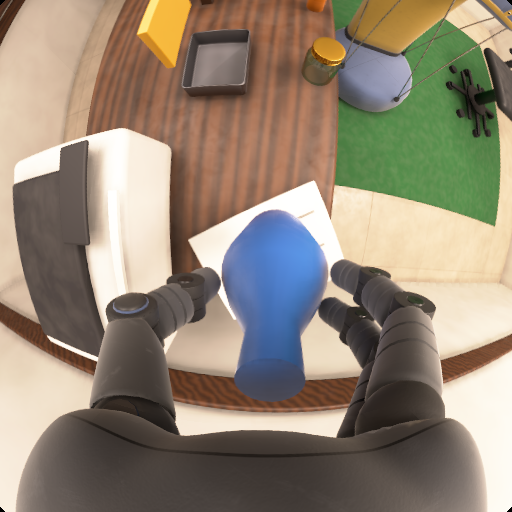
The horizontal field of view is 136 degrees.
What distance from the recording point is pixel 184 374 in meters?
0.487

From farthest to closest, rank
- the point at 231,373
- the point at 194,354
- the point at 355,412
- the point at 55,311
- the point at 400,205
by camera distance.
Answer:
the point at 400,205 → the point at 194,354 → the point at 231,373 → the point at 55,311 → the point at 355,412

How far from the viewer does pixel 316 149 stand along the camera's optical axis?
37.6 centimetres

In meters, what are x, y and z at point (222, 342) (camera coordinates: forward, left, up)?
(0.668, 0.111, -0.285)

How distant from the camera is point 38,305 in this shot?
0.913ft

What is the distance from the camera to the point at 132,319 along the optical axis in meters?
0.077

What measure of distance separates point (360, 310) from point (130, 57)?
664 mm

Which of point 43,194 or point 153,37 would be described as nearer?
point 153,37

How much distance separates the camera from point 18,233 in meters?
0.232

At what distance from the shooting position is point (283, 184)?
0.400 metres

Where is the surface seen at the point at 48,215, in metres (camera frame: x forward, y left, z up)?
(0.223, 0.325, 0.063)

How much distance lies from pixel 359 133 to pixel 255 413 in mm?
1331

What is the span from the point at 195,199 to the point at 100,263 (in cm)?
22.2

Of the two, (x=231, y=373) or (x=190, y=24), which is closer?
(x=190, y=24)

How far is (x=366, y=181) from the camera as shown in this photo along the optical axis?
1.060m

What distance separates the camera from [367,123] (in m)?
0.955

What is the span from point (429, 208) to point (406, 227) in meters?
0.244

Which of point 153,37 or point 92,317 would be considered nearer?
point 153,37

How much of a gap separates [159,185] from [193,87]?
197 mm

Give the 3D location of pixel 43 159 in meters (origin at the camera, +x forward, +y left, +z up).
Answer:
(0.213, 0.363, 0.165)

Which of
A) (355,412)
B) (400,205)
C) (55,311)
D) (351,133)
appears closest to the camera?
(355,412)

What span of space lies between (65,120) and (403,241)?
2.567 meters

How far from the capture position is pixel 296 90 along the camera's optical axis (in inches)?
13.33
